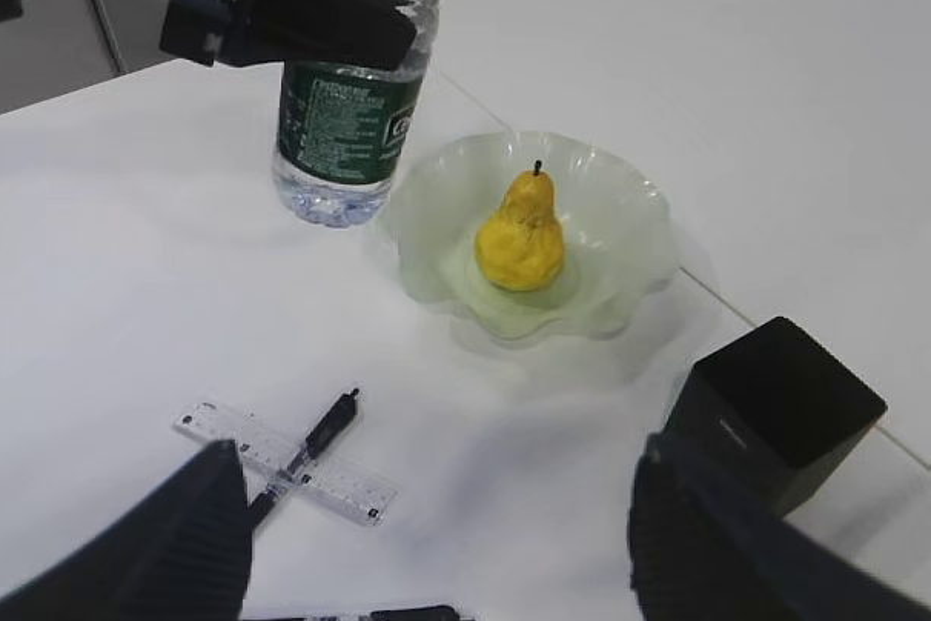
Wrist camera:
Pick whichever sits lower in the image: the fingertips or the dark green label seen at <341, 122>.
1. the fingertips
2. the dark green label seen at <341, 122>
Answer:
1
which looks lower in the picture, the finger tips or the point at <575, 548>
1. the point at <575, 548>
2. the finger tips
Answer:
1
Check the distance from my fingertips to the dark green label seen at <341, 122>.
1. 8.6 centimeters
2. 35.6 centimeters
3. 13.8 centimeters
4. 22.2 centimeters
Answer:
4
